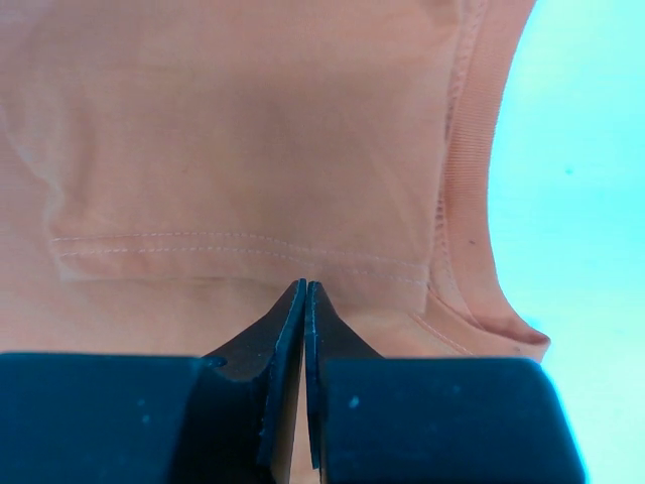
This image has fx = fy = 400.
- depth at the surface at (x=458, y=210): 16.3 cm
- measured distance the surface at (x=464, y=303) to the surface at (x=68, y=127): 18.0 cm
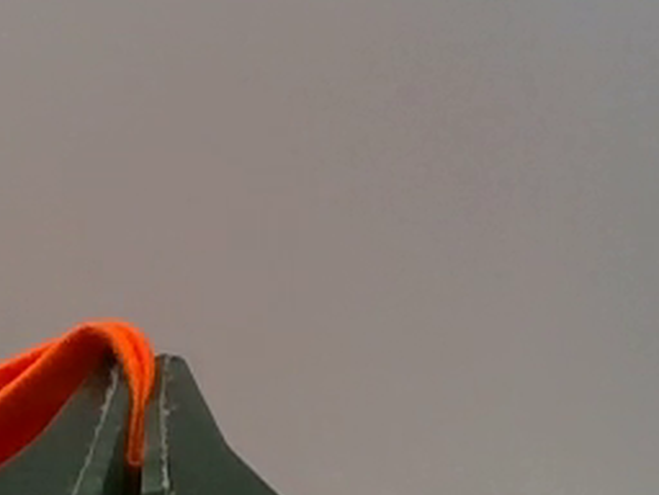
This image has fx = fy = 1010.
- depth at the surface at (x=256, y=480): 9.5 cm
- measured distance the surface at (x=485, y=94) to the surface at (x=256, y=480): 68.3 cm
